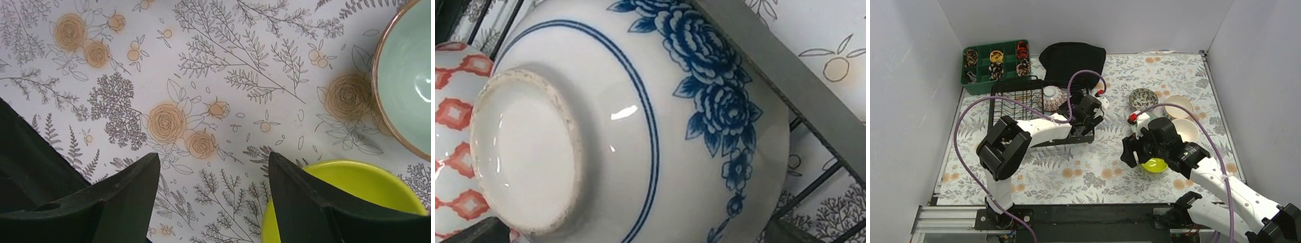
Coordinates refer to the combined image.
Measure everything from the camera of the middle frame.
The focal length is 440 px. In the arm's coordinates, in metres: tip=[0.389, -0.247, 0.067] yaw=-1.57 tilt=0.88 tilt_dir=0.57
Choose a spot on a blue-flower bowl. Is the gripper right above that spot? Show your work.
Blue-flower bowl: pixel (661, 115)
Going straight down, the gripper lands at: (636, 228)
Error right in the picture: about 0.023 m
Error up in the picture: about 0.039 m
Picture right, in the arm's axes = (cos(yaw), sin(yaw)) = (cos(-1.57), sin(-1.57)) = (0.001, -1.000)
Picture up, in the arm's axes = (-sin(yaw), cos(yaw)) = (1.000, 0.001)
Move = error right * picture right + error up * picture up = 0.023 * (0.001, -1.000) + 0.039 * (1.000, 0.001) = (0.039, -0.023) m
New position = tip + move = (0.389, -0.247) + (0.039, -0.023) = (0.428, -0.270) m
Distance to move = sqrt(0.039^2 + (-0.023)^2) = 0.045 m
Lined up (within 0.02 m)? 0.045 >= 0.02, so no
